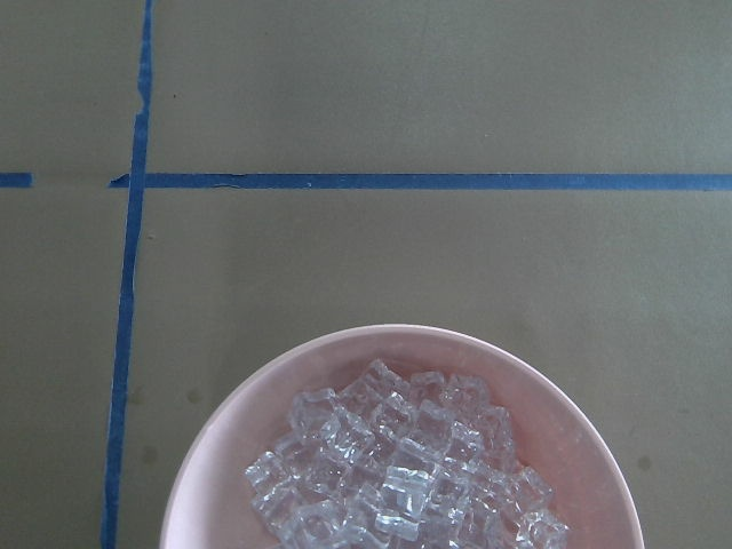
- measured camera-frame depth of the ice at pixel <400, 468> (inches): 10.8
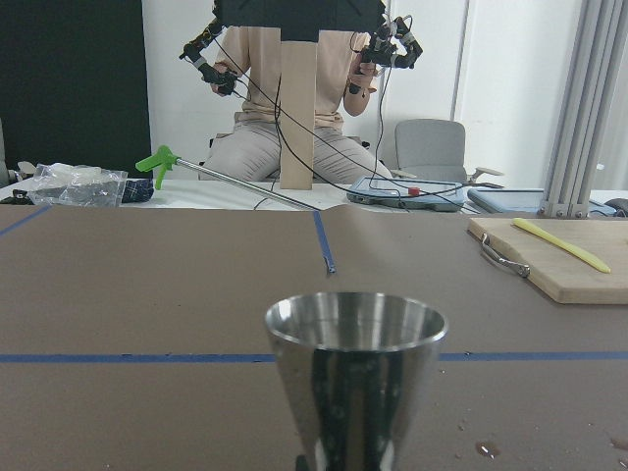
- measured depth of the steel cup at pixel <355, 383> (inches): 6.8
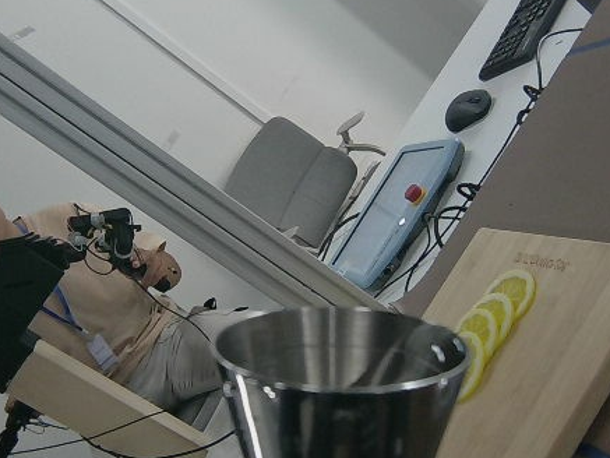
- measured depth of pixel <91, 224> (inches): 50.3
